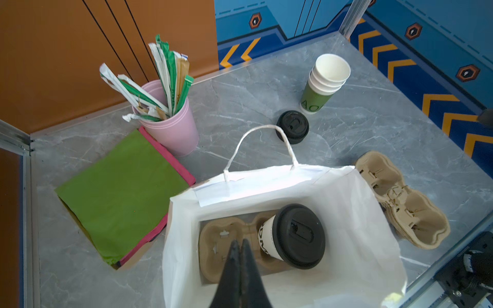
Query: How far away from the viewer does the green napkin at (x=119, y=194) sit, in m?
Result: Close to 0.38 m.
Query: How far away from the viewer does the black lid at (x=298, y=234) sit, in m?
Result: Close to 0.26 m.
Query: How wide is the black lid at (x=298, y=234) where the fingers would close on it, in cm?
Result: 8 cm
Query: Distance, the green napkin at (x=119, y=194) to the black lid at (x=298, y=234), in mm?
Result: About 374 mm, straight-line.
